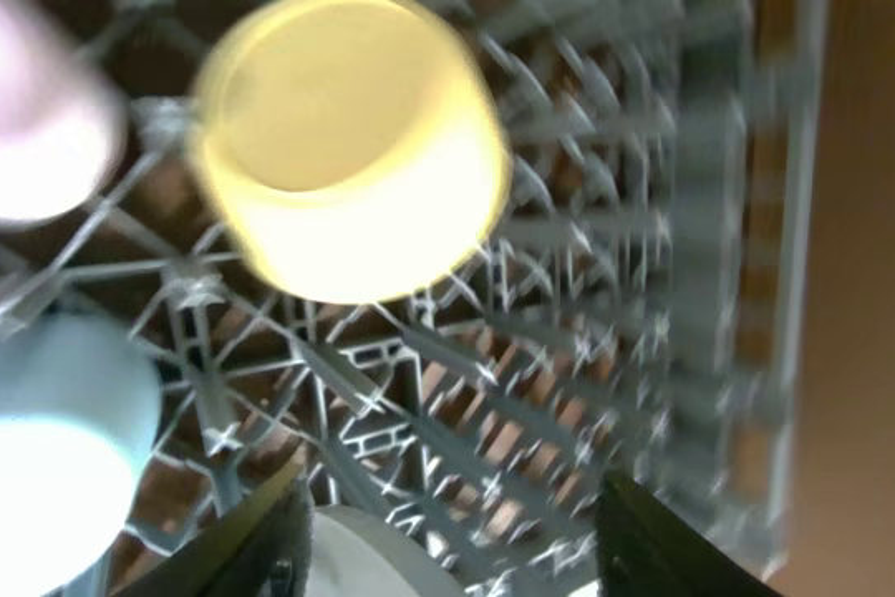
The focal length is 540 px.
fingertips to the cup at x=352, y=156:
4.4 inches
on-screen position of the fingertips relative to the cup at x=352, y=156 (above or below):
below
